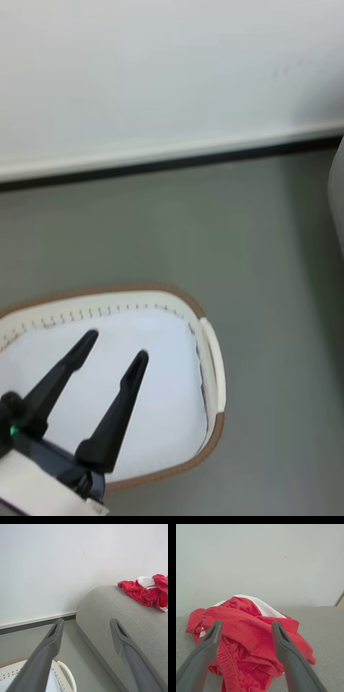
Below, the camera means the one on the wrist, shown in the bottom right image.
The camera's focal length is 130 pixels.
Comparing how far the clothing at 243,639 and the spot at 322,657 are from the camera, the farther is the spot at 322,657.
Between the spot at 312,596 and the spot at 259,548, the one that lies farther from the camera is the spot at 312,596.
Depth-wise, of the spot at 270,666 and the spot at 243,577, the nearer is the spot at 270,666.
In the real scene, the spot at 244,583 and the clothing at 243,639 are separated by 0.41m, point to point.
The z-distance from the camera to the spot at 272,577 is 0.58m.
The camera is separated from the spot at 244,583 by 0.53m.
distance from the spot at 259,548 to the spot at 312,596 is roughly 0.52m
